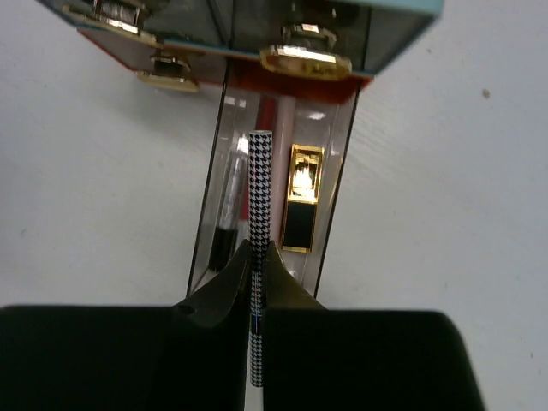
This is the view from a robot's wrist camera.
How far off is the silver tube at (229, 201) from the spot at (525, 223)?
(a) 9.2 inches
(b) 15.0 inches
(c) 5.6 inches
a
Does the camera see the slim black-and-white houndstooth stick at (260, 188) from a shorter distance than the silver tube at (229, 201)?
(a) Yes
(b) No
a
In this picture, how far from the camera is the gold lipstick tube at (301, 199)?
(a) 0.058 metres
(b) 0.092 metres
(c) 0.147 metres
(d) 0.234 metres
d
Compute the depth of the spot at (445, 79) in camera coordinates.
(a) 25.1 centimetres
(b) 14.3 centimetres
a
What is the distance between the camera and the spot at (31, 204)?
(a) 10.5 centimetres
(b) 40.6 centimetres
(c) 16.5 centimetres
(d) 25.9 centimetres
d
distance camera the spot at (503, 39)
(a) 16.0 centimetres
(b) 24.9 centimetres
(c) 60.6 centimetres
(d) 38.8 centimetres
b
